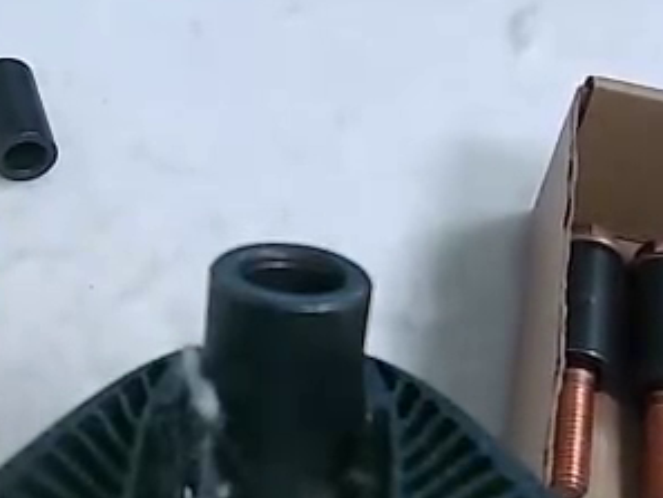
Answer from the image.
What distance separates pixel column 585, row 331 from the upright black sleeve at pixel column 289, row 329? (Unit: centimeters)
Looks like 14.0cm.

Is it pixel column 304, row 123 or pixel column 126, row 398 that's farther from the camera?
Pixel column 304, row 123, I'd say.

How far does the upright black sleeve at pixel column 289, row 329 lie from the point of view of this shot? (Unit: centimeters)
About 12.0cm from the camera.

Where along the depth axis is pixel column 505, row 295, counting from the camera? (Unit: centimeters)
It's about 27.3cm away.

Which has the larger depth value, pixel column 246, row 336 or pixel column 552, row 70?
My answer is pixel column 552, row 70.

From the camera's point of view, which is nearer: pixel column 215, row 110 or pixel column 585, row 331?
The closer one is pixel column 585, row 331.

